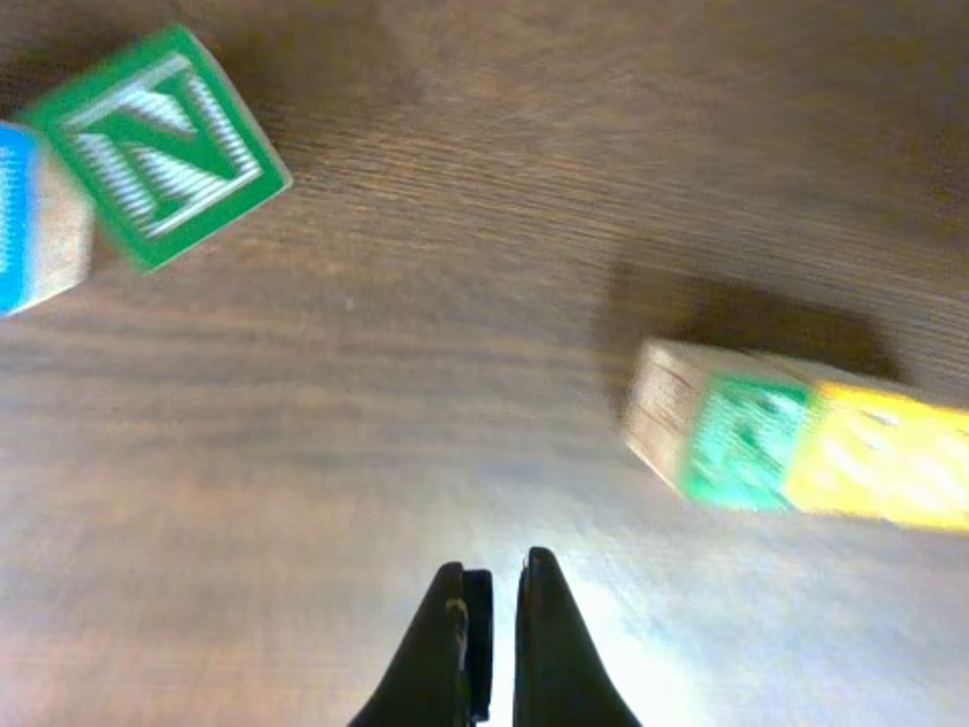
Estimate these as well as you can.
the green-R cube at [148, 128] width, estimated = 2.9 cm
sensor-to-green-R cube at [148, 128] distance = 10.6 cm
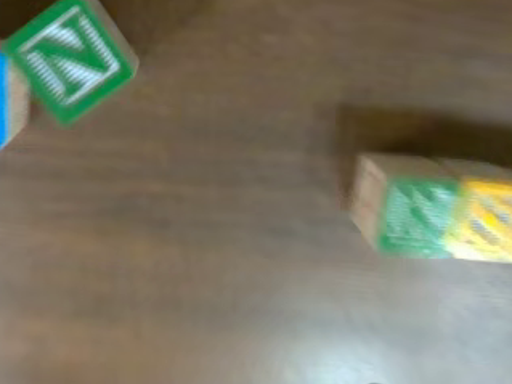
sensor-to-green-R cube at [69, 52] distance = 16.6 cm
